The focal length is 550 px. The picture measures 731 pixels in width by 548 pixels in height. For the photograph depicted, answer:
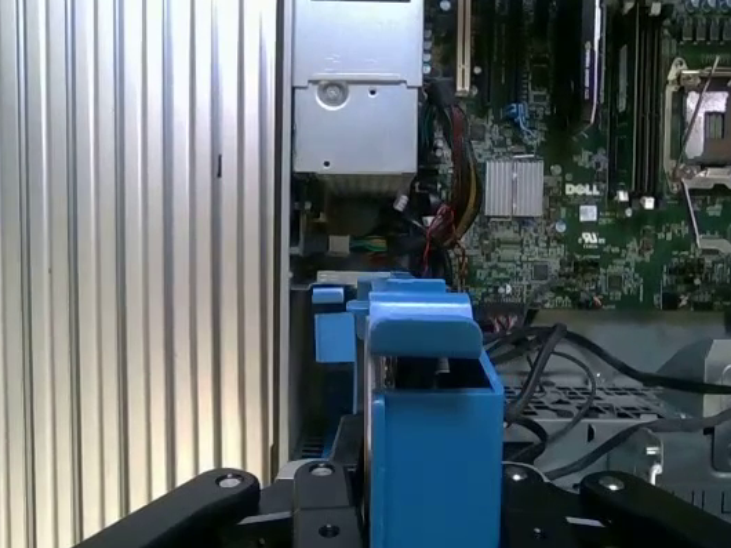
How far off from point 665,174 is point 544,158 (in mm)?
96

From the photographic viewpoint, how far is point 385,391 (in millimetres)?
100

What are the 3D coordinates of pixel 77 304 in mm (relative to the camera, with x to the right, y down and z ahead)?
(-233, 25, 437)

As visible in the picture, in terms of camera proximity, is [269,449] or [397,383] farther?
[269,449]

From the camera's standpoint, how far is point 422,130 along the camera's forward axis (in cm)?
39.4

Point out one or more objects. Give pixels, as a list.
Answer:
- cables [556, 336]

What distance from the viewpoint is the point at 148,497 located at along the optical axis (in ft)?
1.456

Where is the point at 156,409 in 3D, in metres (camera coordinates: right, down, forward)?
(-0.170, 0.110, 0.441)

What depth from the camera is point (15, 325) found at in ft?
1.430

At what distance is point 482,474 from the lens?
0.099 meters

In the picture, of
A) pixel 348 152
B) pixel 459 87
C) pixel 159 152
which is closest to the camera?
pixel 348 152

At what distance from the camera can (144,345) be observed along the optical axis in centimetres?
44.0

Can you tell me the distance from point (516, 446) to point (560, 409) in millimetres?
46

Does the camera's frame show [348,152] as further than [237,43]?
No

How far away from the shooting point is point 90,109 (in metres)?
0.432

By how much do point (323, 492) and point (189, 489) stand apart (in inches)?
1.01

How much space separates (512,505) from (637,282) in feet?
1.243

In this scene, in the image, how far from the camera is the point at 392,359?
4.05 inches
